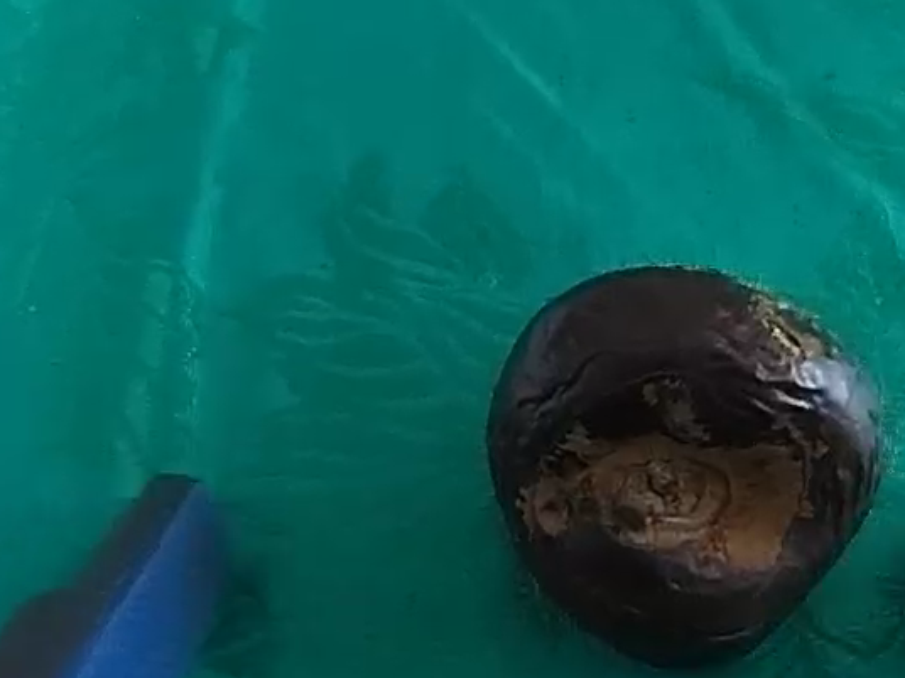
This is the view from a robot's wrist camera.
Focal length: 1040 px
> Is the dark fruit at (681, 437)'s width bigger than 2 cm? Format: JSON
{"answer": true}
